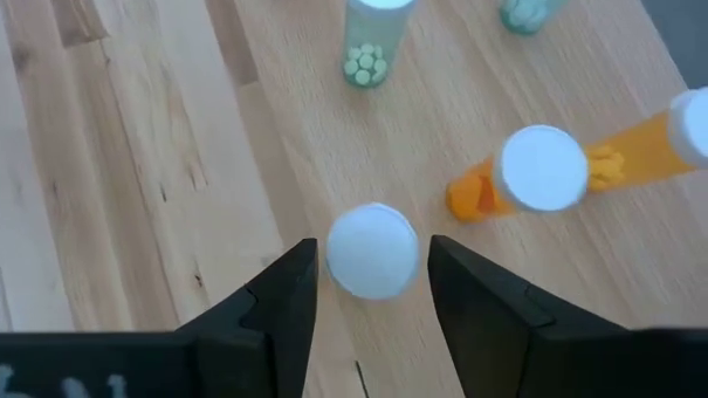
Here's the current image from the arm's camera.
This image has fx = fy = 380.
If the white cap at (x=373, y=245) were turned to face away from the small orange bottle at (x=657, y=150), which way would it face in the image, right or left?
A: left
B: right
A: left
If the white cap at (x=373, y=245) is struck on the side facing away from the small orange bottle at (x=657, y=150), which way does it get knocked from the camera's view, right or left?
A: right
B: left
A: right
